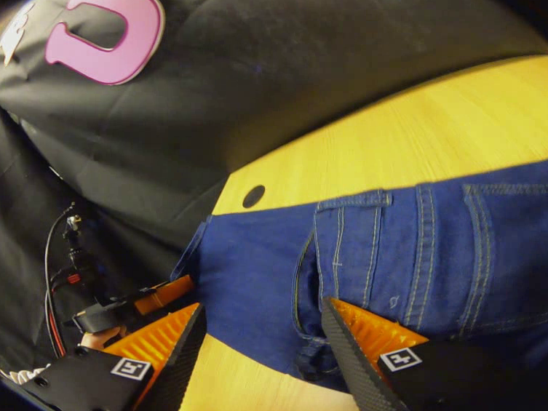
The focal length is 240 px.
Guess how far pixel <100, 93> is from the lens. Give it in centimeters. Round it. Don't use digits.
Thirty-two centimetres

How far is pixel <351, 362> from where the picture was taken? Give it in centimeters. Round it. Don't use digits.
Eight centimetres

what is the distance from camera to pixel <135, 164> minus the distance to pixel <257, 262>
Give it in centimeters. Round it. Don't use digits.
Twenty-one centimetres

